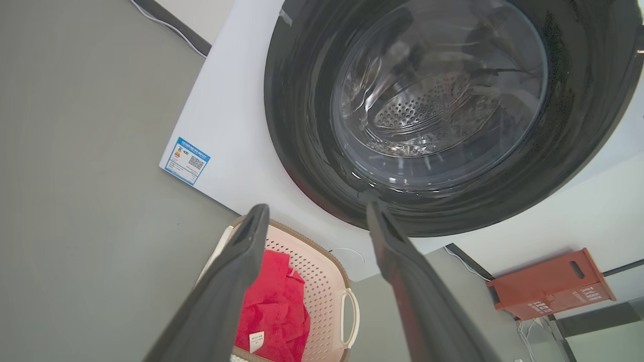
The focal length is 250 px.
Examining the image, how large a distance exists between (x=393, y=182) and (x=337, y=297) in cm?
30.0

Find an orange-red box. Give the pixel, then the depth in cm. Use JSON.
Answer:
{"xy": [548, 284], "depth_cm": 142.2}

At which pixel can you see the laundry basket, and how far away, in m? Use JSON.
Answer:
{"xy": [322, 271], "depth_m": 0.608}

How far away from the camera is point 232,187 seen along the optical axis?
1.868 ft

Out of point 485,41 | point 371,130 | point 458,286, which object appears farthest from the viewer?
point 458,286

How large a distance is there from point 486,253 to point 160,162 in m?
1.683

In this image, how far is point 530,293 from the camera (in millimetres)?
1466

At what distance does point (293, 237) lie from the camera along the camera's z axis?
0.565 meters

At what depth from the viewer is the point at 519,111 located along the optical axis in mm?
394

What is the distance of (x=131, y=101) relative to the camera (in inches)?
24.55

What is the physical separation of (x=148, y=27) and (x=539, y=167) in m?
1.158

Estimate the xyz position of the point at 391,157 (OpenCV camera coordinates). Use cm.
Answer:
(14.5, -6.8, 50.6)

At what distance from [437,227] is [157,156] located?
664 millimetres

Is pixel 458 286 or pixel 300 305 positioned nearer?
pixel 300 305

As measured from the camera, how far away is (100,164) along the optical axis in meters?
0.495

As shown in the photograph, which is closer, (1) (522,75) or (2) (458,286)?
(1) (522,75)

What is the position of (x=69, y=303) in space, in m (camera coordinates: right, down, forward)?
(-0.380, 0.173, 0.350)

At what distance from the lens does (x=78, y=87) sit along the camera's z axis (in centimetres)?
54.7

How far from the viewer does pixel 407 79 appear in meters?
0.406
